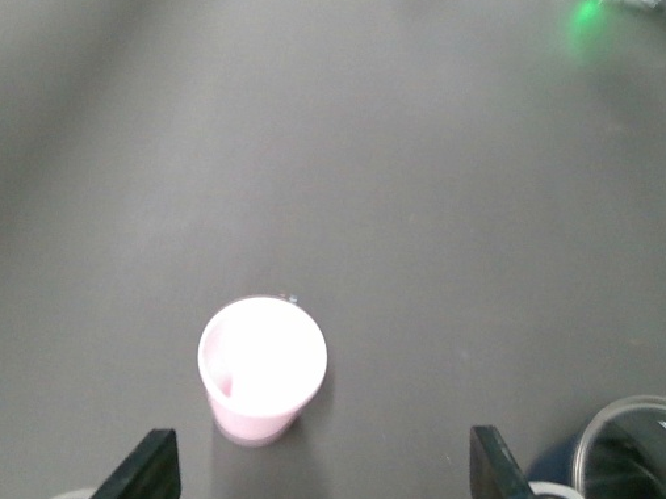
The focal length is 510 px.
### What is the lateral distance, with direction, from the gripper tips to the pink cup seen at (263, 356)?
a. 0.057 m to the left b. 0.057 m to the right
a

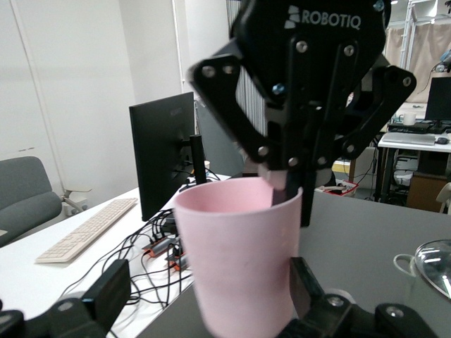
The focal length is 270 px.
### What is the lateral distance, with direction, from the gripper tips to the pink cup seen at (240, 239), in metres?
0.017 m to the right.

